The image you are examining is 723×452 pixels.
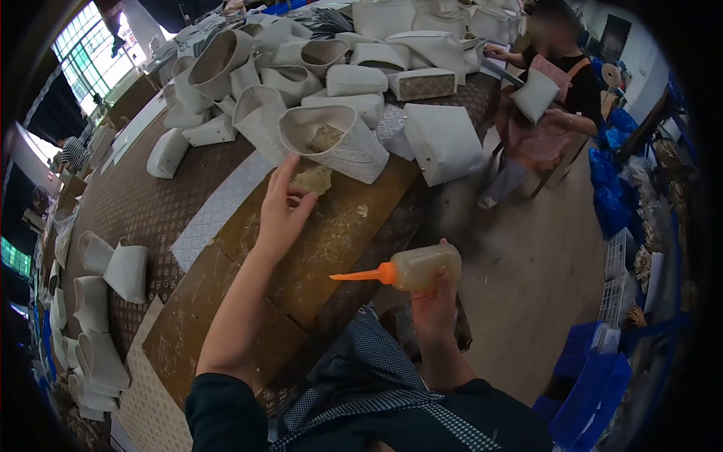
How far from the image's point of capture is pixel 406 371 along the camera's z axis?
469mm

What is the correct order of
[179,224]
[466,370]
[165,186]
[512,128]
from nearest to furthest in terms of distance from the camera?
[466,370]
[179,224]
[165,186]
[512,128]

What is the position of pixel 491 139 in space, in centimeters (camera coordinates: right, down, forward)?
(93.9, -59.0, 128.7)

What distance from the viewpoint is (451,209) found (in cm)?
120.1

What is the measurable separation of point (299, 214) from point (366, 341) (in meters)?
0.400

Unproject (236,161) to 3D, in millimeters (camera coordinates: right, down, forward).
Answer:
(-321, -177, 558)

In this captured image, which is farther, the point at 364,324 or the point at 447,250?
the point at 364,324

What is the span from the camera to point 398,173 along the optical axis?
481mm

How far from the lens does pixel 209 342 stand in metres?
0.243

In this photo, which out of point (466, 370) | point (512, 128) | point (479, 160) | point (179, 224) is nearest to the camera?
point (466, 370)

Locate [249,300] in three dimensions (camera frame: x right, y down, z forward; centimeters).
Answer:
(-14.1, 10.2, 28.2)

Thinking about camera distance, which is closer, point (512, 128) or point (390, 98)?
point (390, 98)

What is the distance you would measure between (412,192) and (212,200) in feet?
1.573

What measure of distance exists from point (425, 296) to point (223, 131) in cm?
65.6

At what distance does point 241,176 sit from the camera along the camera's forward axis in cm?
52.4

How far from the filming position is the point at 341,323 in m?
0.410

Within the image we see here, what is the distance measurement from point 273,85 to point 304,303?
0.545 m

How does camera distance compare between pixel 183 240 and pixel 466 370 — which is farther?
pixel 183 240

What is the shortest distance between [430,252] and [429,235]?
0.935m

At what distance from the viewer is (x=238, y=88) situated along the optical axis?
452 mm

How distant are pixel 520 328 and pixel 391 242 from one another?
107.6 cm

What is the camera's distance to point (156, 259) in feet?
1.492

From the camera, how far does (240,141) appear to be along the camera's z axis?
0.591m
